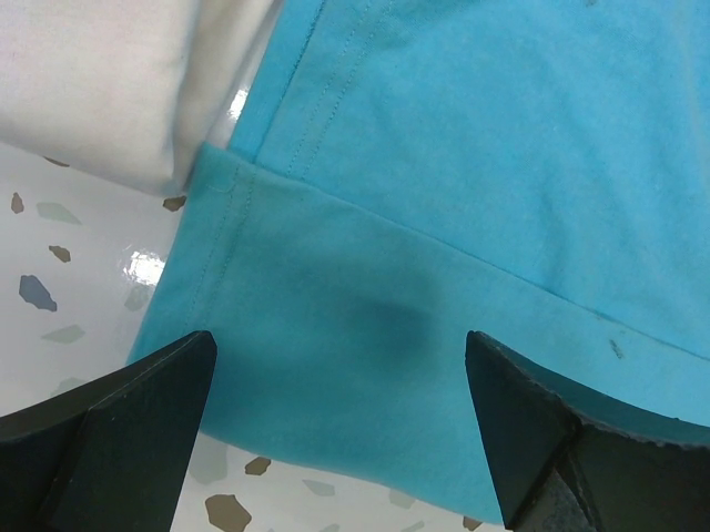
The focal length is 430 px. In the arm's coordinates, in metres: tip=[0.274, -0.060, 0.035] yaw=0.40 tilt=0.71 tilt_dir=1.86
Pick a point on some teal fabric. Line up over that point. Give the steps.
Teal fabric: at (445, 169)
Going straight down, the gripper lands at: (334, 323)
Error right in the picture ≈ 0.042 m
Error up in the picture ≈ 0.060 m
Picture right, in the arm's axes = (cos(yaw), sin(yaw)) = (cos(0.40), sin(0.40)) = (0.921, 0.389)
Picture up, in the arm's axes = (-sin(yaw), cos(yaw)) = (-0.389, 0.921)
Move = error right × picture right + error up × picture up = 0.042 × (0.921, 0.389) + 0.060 × (-0.389, 0.921) = (0.015, 0.072) m
Goal = tip + move = (0.274, -0.060) + (0.015, 0.072) = (0.289, 0.012) m
Length of the move = √(0.015² + 0.072²) = 0.074 m
Already lined up (within 0.02 m)? 0.074 ≥ 0.02, so no
